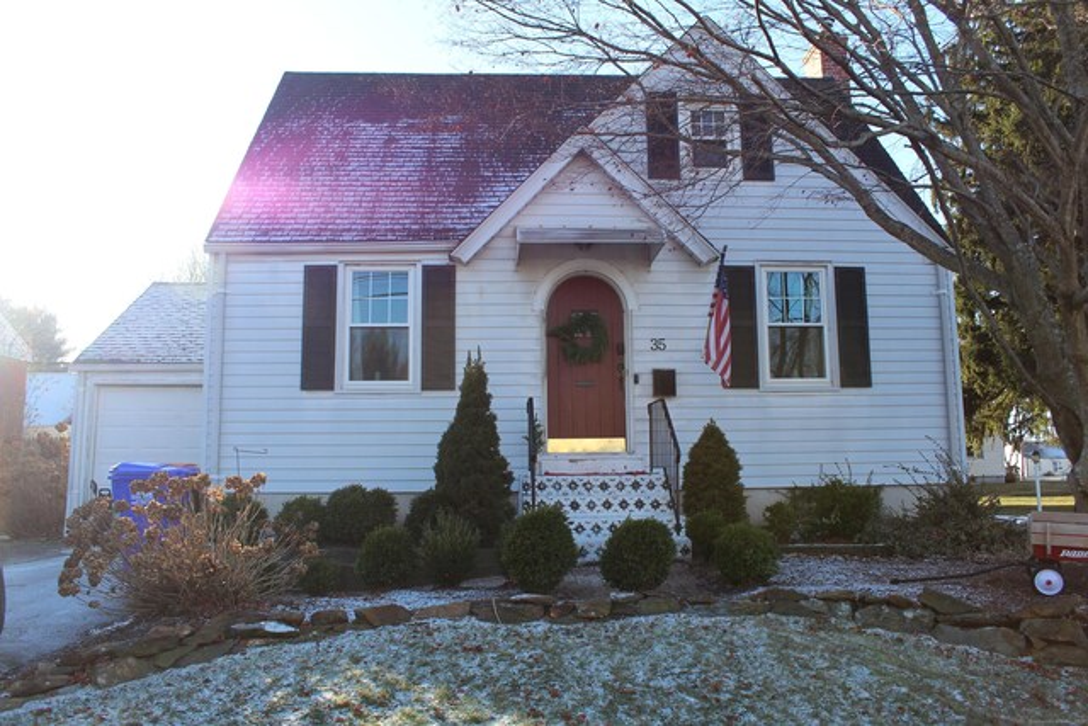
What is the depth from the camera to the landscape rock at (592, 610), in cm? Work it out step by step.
Edges: (576, 610), (611, 608)
Actual size across the line of sight ≈ 24.6 cm
Size in pixels = √((611 − 576)² + (610 − 608)²) = 35 px
Focal length ≈ 830 px
Depth = focal length × actual size ÷ size in pixels = 830 × 24.6 ÷ 35 = 583.4 cm
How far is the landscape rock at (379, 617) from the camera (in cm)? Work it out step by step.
Edges: (355, 618), (412, 613)
Actual size across the line of sight ≈ 39.2 cm
Size in pixels = √((412 − 355)² + (618 − 613)²) = 57 px
Depth = focal length × actual size ÷ size in pixels = 830 × 39.2 ÷ 57 = 570.8 cm
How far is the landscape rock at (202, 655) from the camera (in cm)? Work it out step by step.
Edges: (179, 660), (236, 646)
Actual size across the line of sight ≈ 37.8 cm
Size in pixels = √((236 − 179)² + (660 − 646)²) = 59 px
Depth = focal length × actual size ÷ size in pixels = 830 × 37.8 ÷ 59 = 531.8 cm
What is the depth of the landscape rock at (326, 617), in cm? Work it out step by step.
Edges: (309, 620), (348, 616)
Actual size across the line of sight ≈ 27.0 cm
Size in pixels = √((348 − 309)² + (620 − 616)²) = 39 px
Depth = focal length × actual size ÷ size in pixels = 830 × 27.0 ÷ 39 = 574.6 cm
